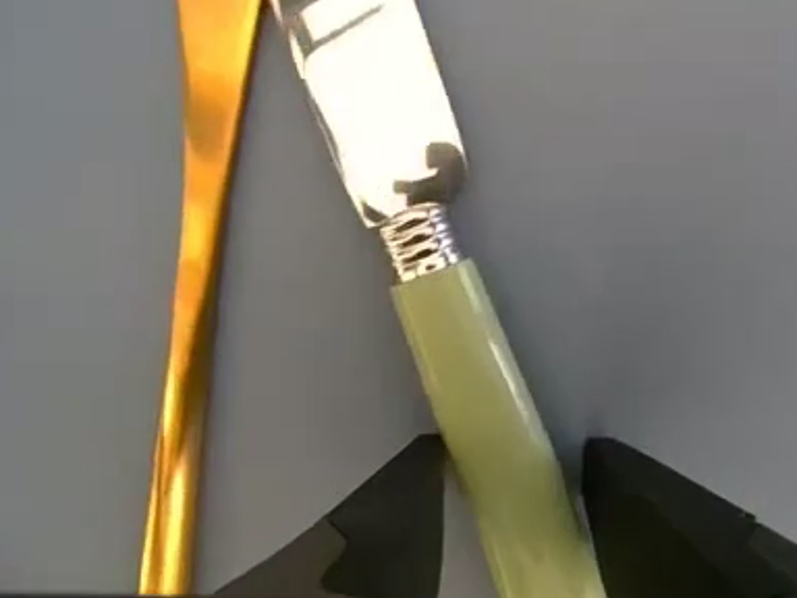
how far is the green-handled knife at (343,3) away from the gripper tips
7.3 cm
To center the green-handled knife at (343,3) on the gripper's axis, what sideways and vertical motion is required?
left by 2.5 cm and up by 6.8 cm
